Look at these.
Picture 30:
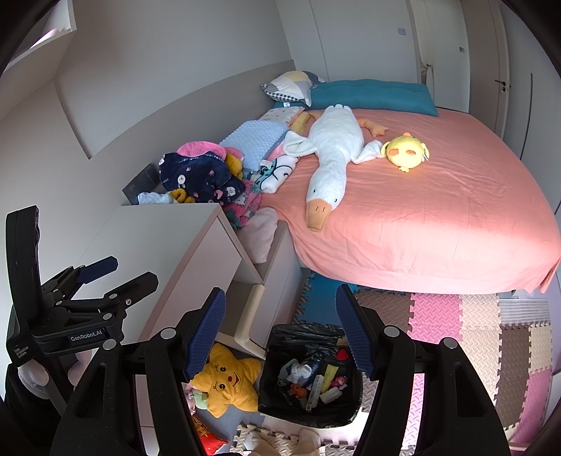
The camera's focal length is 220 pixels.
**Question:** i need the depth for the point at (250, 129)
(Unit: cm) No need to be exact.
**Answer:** Close to 101 cm.

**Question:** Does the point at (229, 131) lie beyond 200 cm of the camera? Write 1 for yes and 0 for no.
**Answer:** 0

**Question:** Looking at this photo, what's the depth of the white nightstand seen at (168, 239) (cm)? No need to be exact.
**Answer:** Roughly 40 cm.

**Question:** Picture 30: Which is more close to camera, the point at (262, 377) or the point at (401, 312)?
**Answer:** The nearer one is the point at (262, 377).

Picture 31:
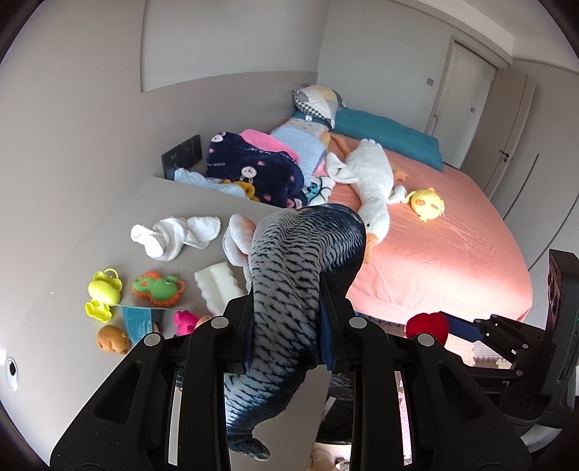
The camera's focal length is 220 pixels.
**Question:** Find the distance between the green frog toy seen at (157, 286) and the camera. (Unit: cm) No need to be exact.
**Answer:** Close to 24 cm.

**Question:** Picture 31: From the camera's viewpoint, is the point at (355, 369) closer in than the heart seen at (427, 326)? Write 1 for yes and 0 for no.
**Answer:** 1

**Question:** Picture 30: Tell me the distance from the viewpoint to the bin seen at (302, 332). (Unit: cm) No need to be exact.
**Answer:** Roughly 75 cm.

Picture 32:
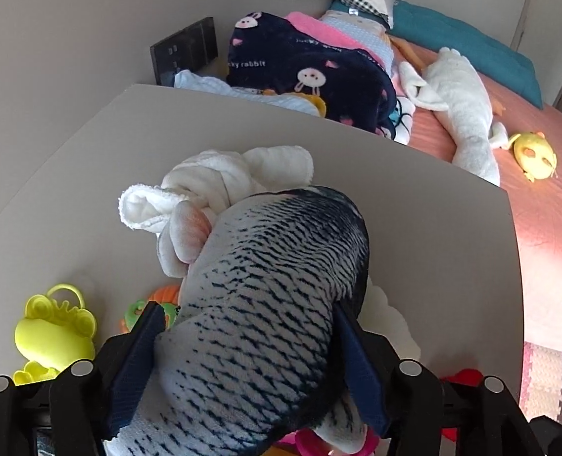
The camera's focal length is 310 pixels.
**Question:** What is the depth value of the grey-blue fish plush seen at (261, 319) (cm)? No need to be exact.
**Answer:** Somewhere near 9 cm.

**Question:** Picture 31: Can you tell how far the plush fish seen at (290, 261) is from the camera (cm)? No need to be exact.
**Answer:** 10 cm from the camera.

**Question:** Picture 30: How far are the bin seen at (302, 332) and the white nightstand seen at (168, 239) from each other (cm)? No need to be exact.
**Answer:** Around 59 cm, point to point.

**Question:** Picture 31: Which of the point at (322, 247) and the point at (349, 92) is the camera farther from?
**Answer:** That's the point at (349, 92).

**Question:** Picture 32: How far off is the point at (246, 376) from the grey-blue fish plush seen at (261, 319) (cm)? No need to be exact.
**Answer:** 2 cm or so.

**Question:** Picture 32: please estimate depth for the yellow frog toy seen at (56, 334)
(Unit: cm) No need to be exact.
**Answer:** 13 cm from the camera.

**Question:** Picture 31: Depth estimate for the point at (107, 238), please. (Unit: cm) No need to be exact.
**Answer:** Its depth is about 31 cm.

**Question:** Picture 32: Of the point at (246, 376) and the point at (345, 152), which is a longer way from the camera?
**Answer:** That would be the point at (345, 152).

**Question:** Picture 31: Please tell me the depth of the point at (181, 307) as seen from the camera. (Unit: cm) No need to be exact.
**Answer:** Approximately 26 cm.

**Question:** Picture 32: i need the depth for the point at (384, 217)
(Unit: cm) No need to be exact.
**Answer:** About 24 cm from the camera.

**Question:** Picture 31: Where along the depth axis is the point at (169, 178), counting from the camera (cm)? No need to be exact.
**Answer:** 54 cm, roughly.

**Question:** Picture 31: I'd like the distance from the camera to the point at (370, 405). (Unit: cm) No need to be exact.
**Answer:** It's about 4 cm away.

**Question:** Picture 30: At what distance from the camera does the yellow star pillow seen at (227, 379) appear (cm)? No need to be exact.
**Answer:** It's about 72 cm away.

